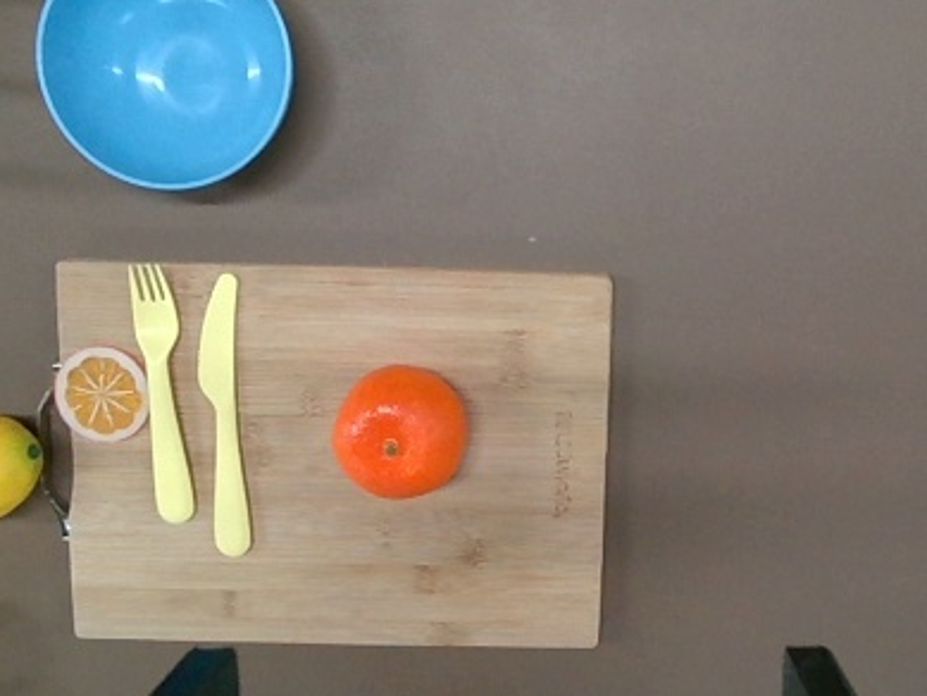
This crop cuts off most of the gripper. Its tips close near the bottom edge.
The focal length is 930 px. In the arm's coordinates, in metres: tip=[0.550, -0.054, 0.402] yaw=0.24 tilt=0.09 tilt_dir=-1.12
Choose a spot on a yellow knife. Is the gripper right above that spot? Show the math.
Yellow knife: pixel (218, 344)
Spot straight below the gripper: (543, 310)
Offset right in the image ≈ -0.193 m
Offset up in the image ≈ -0.016 m
Image right, in the arm's axes = (cos(yaw), sin(yaw)) = (cos(0.24), sin(0.24)) = (0.971, 0.238)
Image up, in the arm's axes = (-sin(yaw), cos(yaw)) = (-0.238, 0.971)
Move = offset right × image right + offset up × image up = -0.193 × (0.971, 0.238) + (-0.016) × (-0.238, 0.971) = (-0.184, -0.061) m
Target = tip + move = (0.550, -0.054) + (-0.184, -0.061) = (0.366, -0.115) m
Distance to move = √((-0.184)² + (-0.061)²) = 0.194 m
Lined up (within 0.02 m)? 0.194 ≥ 0.02, so no
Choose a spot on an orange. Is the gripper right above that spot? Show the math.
Orange: pixel (403, 423)
Spot straight below the gripper: (543, 310)
Offset right in the image ≈ -0.076 m
Offset up in the image ≈ -0.050 m
Image right, in the arm's axes = (cos(yaw), sin(yaw)) = (cos(0.24), sin(0.24)) = (0.971, 0.238)
Image up, in the arm's axes = (-sin(yaw), cos(yaw)) = (-0.238, 0.971)
Move = offset right × image right + offset up × image up = -0.076 × (0.971, 0.238) + (-0.050) × (-0.238, 0.971) = (-0.062, -0.067) m
Target = tip + move = (0.550, -0.054) + (-0.062, -0.067) = (0.488, -0.121) m
Distance to move = √((-0.062)² + (-0.067)²) = 0.091 m
Lined up (within 0.02 m)? 0.091 ≥ 0.02, so no
